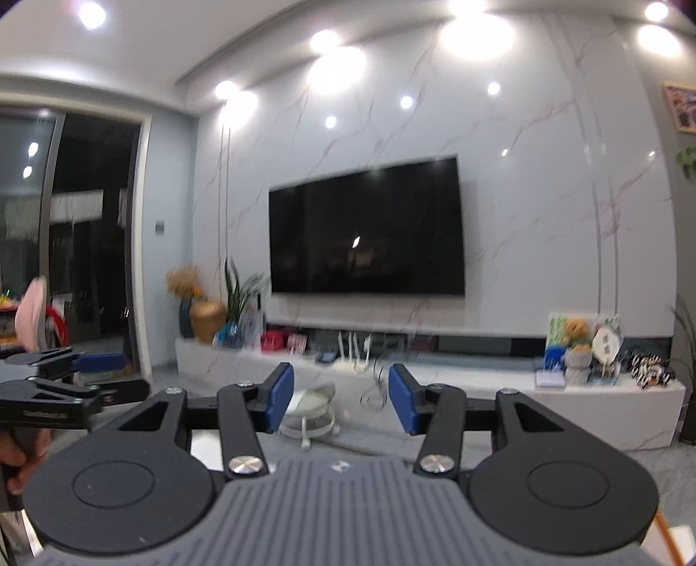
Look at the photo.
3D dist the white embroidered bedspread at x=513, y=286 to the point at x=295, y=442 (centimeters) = No white embroidered bedspread visible.
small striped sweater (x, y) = No small striped sweater in this image.
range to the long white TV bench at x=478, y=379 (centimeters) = 145
